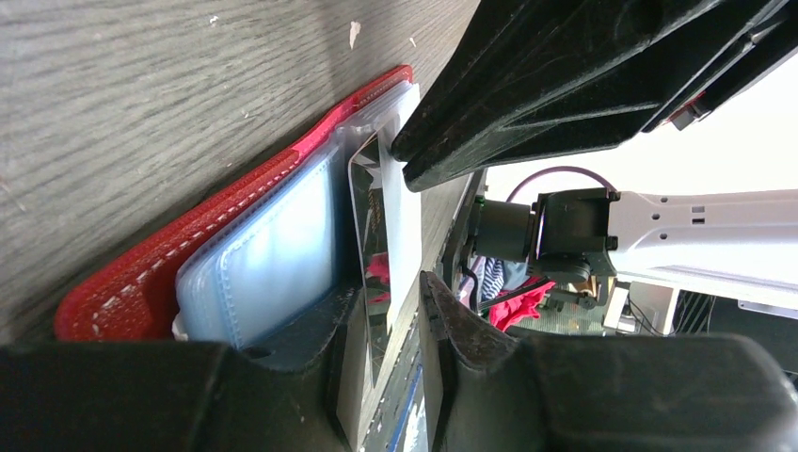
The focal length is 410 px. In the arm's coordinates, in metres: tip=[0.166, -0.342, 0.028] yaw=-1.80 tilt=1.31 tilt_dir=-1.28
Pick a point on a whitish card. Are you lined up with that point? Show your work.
Whitish card: pixel (406, 217)
Going straight down, the gripper lands at: (389, 276)
Gap right in the picture ≈ 0.022 m
Gap up in the picture ≈ 0.015 m
Picture right, in the arm's axes = (cos(yaw), sin(yaw)) = (cos(-1.80), sin(-1.80)) = (-0.227, -0.974)
Picture up, in the arm's axes = (-sin(yaw), cos(yaw)) = (0.974, -0.227)
Move = gap right × picture right + gap up × picture up = 0.022 × (-0.227, -0.974) + 0.015 × (0.974, -0.227) = (0.010, -0.025) m
Target = tip + move = (0.166, -0.342) + (0.010, -0.025) = (0.176, -0.367) m
Length of the move = √(0.010² + (-0.025)²) = 0.027 m
Lined up (within 0.02 m)? 0.027 ≥ 0.02, so no
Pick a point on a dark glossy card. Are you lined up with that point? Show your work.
Dark glossy card: pixel (369, 235)
Going straight down, the gripper lands at: (389, 276)
Gap right in the picture ≈ -0.015 m
Gap up in the picture ≈ 0.022 m
Picture right, in the arm's axes = (cos(yaw), sin(yaw)) = (cos(-1.80), sin(-1.80)) = (-0.227, -0.974)
Picture up, in the arm's axes = (-sin(yaw), cos(yaw)) = (0.974, -0.227)
Move = gap right × picture right + gap up × picture up = -0.015 × (-0.227, -0.974) + 0.022 × (0.974, -0.227) = (0.025, 0.010) m
Target = tip + move = (0.166, -0.342) + (0.025, 0.010) = (0.191, -0.332) m
Length of the move = √(0.025² + 0.010²) = 0.027 m
Lined up (within 0.02 m)? 0.027 ≥ 0.02, so no
